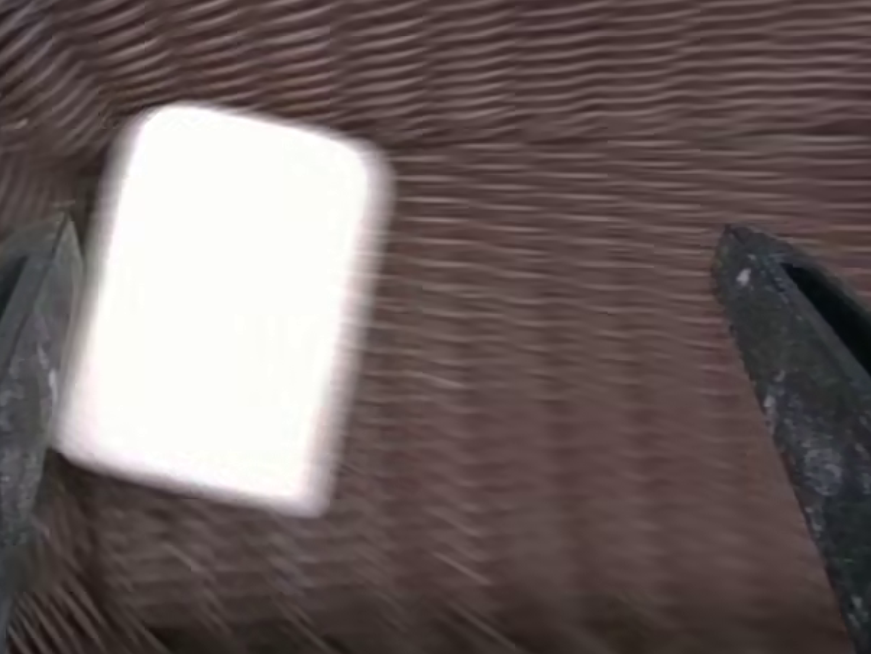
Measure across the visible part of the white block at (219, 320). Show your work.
Actual size ~ 10.5 cm
Edges: (185, 490), (260, 119)
Size in the image = sqrt((260 - 185)**2 + (490 - 119)**2) = 379 px
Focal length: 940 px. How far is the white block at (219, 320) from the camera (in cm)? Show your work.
Distance from the camera = focal length * actual size / size in the image = 940 * 10.5 / 379 = 26.0 cm
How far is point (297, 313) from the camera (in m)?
0.26
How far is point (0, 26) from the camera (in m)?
0.21
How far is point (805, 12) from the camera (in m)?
0.23
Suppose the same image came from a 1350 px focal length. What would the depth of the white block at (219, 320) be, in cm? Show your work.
Distance from the camera = focal length * actual size / size in the image = 1350 * 10.5 / 379 = 37.4 cm
